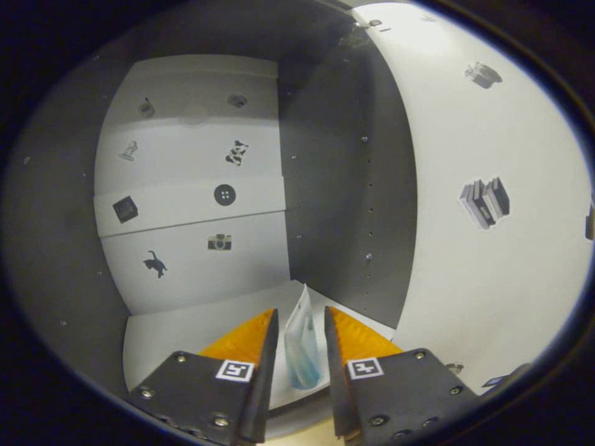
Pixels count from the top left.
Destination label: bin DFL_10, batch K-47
(1) The point at 478,248 to the point at 348,186, how far? Give it in cm.
Solution: Best guess: 17.9 cm.
(2) Can you estimate how far the white cabinet floor at 181,334 is from pixel 360,295? Give it in cm.
Solution: Roughly 27.1 cm in a straight line.
(3) depth of pixel 266,261
Give it in cm.
Solution: 39.5 cm.
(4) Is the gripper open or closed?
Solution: It is open.
(5) Estimate how far from the lens pixel 360,295 is. Give it in cm.
Solution: 25.9 cm.
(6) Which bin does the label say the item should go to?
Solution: The label says it should go to bin DFL_10.
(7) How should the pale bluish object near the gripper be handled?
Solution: Grip it gently from both sides, as it looks light and may be easily crushed.
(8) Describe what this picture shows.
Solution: A fisheye view shows a gripper in front of a pale, bluish object, with white and dark grey panels around it, some of them carrying small black-and-white pictures.
